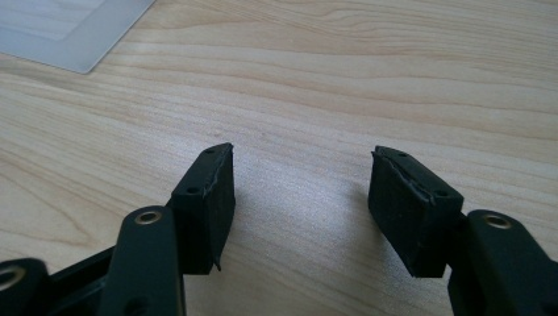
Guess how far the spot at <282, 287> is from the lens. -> roughly 9.5 cm
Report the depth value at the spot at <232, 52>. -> roughly 14.9 cm
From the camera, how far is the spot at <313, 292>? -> roughly 9.4 cm
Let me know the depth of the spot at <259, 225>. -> roughly 10.5 cm
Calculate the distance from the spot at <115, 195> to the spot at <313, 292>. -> roughly 8.3 cm
